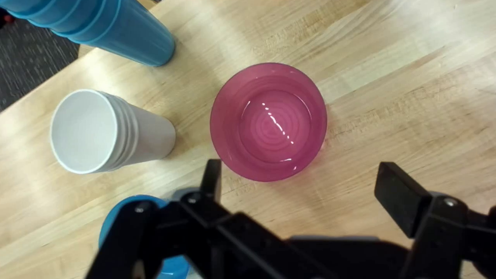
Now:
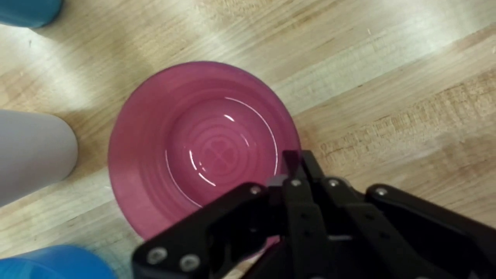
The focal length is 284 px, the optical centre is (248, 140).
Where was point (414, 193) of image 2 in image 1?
[395, 160]
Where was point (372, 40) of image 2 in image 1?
[361, 62]
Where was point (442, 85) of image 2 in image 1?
[409, 88]
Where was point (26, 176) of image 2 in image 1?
[154, 144]
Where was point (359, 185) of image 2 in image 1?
[357, 156]
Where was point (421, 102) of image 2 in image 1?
[395, 99]
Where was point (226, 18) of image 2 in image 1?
[269, 55]
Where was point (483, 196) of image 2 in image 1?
[445, 161]
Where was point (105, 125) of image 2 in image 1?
[193, 122]
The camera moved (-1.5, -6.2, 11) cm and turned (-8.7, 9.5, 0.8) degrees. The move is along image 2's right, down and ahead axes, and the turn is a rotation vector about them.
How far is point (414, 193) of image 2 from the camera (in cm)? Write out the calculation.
Same point in image 1: (395, 160)
Lens distortion: small
With the camera's turn undone = (395, 160) rotated by (8.7, -9.5, -0.8) degrees = (340, 115)
Disparity in y = 115 − 193 = -78 px
Pixels from centre = 115 − 140 = -25 px
Depth = (focal length × move down − pixels from centre × move ahead) ÷ disparity = (284 × (-6.2) − (-25) × 11) ÷ (-78) = (-1760.8 − (-275)) ÷ (-78) = -1485.8 ÷ (-78) = 19.0 cm
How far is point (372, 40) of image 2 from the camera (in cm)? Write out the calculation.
Same point in image 1: (361, 62)
Lens distortion: small
With the camera's turn undone = (361, 62) rotated by (8.7, -9.5, -0.8) degrees = (312, 17)
Disparity in x = 312 − 372 = -60 px
Pixels from centre = 312 − 248 = 64 px
Depth = (focal length × move right − pixels from centre × move ahead) ÷ disparity = (284 × (-1.5) − 64 × 11) ÷ (-60) = (-426 − 704) ÷ (-60) = -1130 ÷ (-60) = 18.8 cm
